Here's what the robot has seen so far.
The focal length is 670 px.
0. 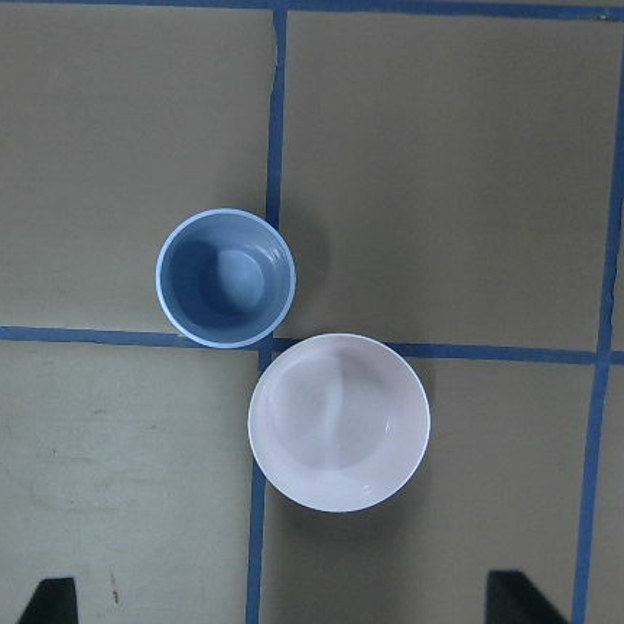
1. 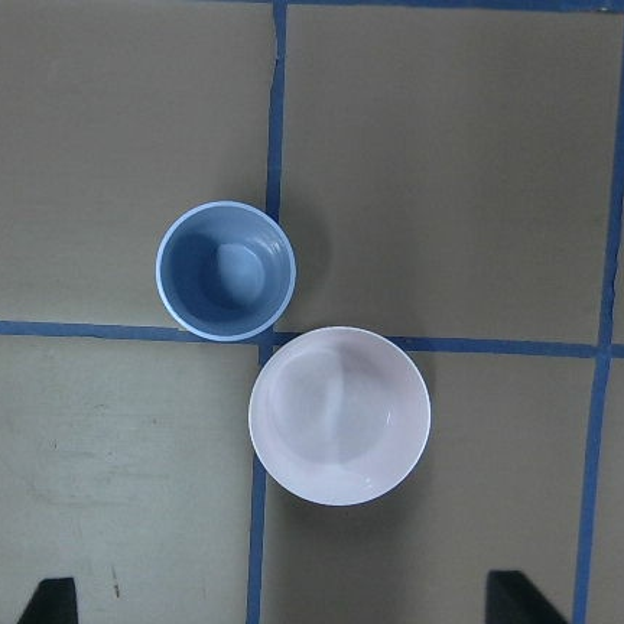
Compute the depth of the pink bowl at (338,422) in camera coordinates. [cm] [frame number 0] 48.3 centimeters
